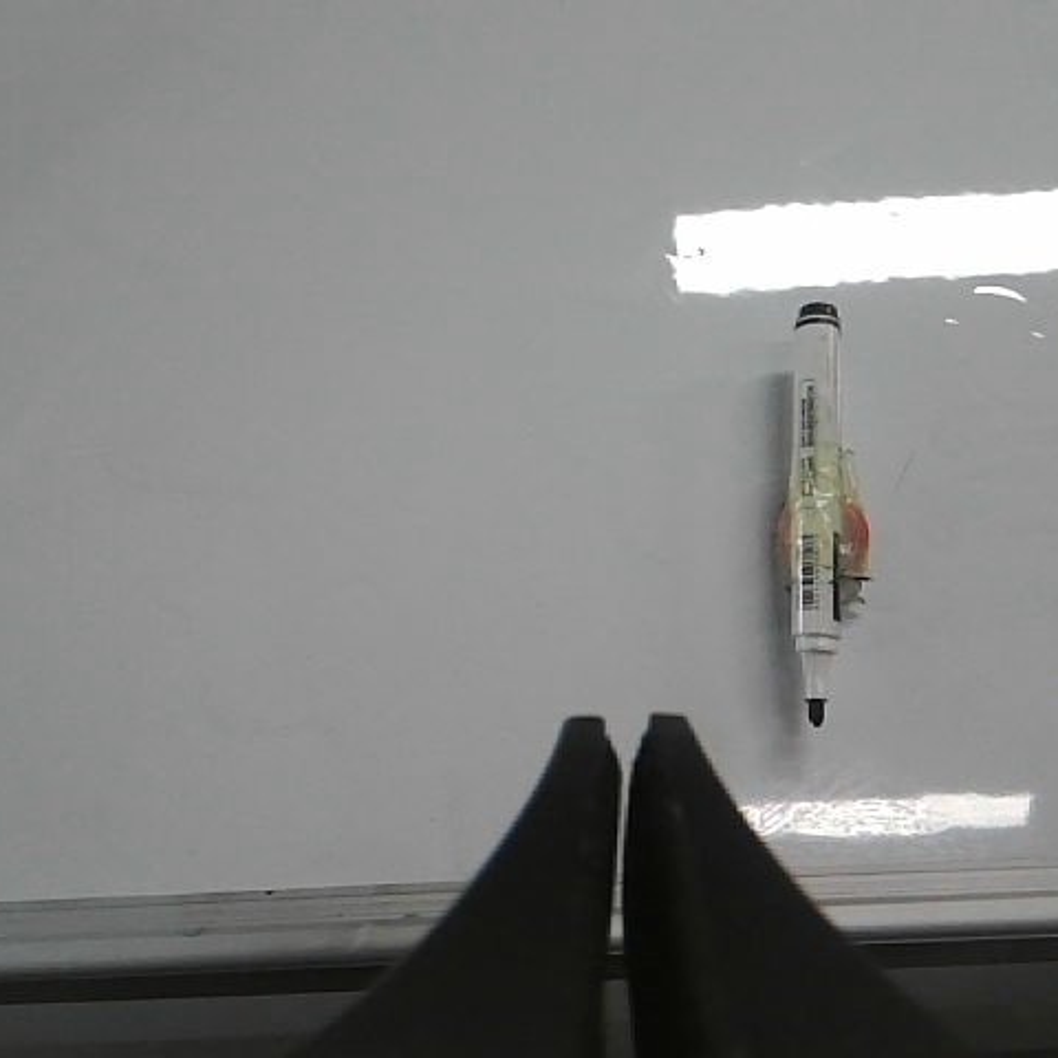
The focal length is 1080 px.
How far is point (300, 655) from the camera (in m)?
0.34
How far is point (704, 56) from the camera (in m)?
0.42
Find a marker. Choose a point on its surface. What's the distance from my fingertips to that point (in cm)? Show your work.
Where the fingertips would meet: pixel (621, 794), depth ≈ 11.6 cm
Marker: pixel (823, 519), depth ≈ 33.6 cm
Forward = object depth - fingertip depth = 33.6 - 11.6 = 22.0 cm
Right of the fingertips ≈ 6.2 cm
Down from the fingertips ≈ -2.2 cm
Total distance = sqrt(forward^2 + right^2 + down^2) = sqrt(22.0^2 + 6.2^2 + (-2.2)^2) = 23.0 cm
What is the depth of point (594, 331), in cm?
38.1
